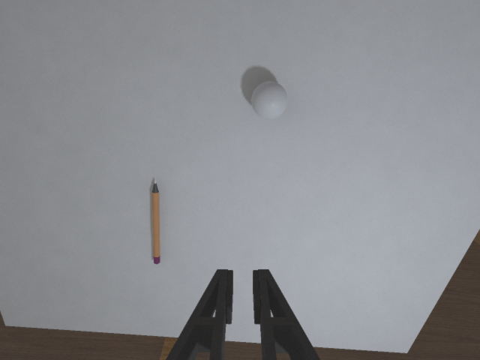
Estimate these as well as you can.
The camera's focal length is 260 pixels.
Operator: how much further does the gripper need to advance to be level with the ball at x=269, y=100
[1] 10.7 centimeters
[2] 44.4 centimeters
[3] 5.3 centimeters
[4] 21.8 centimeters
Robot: 4
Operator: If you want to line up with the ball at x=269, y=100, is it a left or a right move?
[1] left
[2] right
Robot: 2
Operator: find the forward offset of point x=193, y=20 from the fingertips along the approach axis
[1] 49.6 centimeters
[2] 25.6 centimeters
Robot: 2
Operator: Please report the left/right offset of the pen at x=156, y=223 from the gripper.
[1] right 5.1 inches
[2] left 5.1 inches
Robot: 2
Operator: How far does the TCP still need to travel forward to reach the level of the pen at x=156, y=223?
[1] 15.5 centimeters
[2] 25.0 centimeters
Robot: 2
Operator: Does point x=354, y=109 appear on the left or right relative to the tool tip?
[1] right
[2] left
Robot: 1
